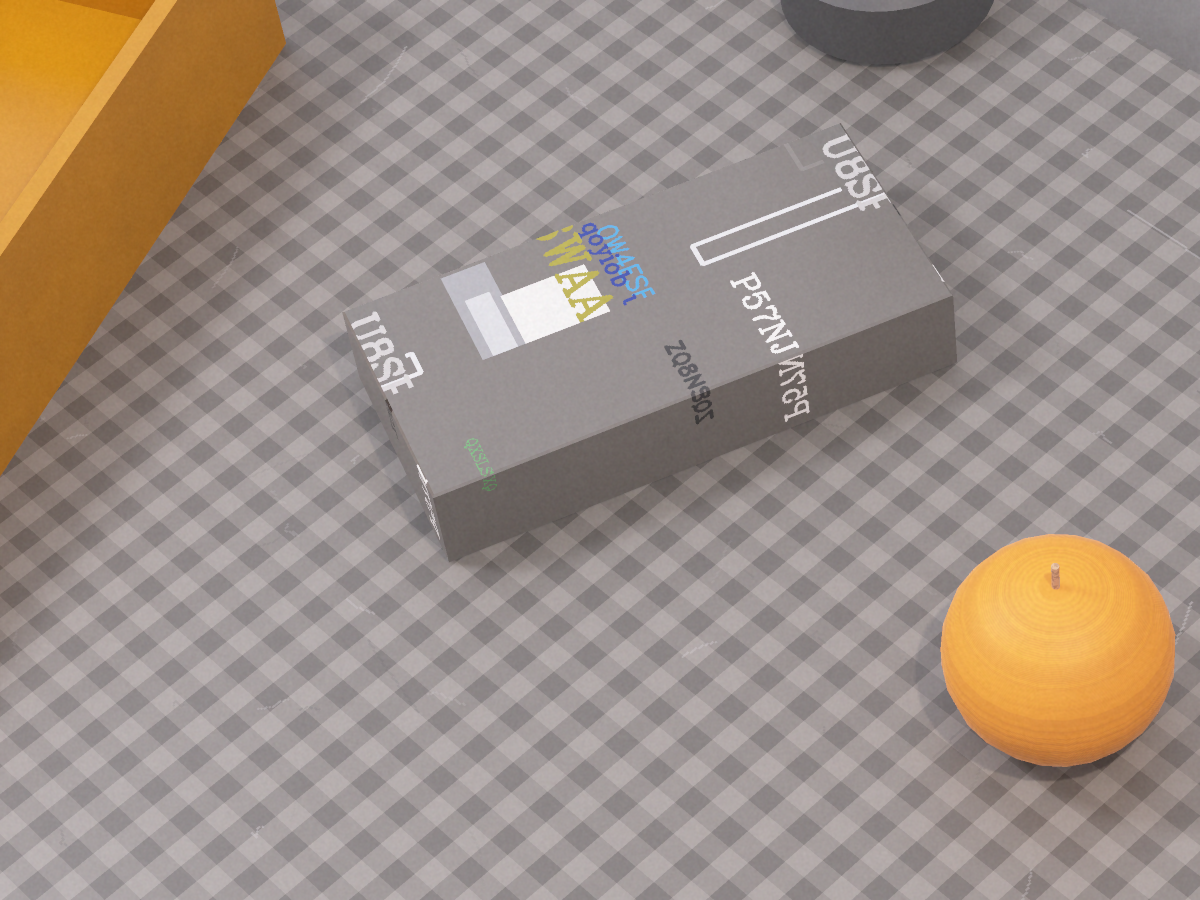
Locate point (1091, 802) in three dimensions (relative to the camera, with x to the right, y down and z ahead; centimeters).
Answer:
(15.3, 11.0, 109.1)

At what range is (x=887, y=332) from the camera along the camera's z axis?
1.181 m

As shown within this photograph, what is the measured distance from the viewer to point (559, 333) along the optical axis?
119.0cm

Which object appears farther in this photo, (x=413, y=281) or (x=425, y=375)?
(x=413, y=281)

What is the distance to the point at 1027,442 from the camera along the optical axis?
1.183m

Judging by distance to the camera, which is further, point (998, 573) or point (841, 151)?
point (841, 151)

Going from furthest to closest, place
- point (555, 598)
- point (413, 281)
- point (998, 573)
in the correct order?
point (413, 281)
point (555, 598)
point (998, 573)

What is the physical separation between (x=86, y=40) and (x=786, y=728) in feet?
1.409

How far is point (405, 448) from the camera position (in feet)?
3.859

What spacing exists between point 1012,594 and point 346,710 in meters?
0.228

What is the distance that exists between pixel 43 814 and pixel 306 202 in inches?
10.72

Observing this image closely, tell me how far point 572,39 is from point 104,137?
0.195m

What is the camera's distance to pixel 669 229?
121.4 centimetres

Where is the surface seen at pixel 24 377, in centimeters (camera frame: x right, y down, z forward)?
(-20.1, -2.5, 122.6)

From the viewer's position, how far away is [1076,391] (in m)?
1.194

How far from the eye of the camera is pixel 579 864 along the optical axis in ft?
3.605

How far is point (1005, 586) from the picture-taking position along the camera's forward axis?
106.7 centimetres

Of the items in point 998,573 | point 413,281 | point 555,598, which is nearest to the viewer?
point 998,573

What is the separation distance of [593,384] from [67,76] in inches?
11.53

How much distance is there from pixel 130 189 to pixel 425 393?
157mm

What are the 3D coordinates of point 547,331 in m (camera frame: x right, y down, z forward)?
(-0.018, -0.040, 1.191)

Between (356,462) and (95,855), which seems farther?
(356,462)

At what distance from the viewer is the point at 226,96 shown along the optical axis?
1314 mm
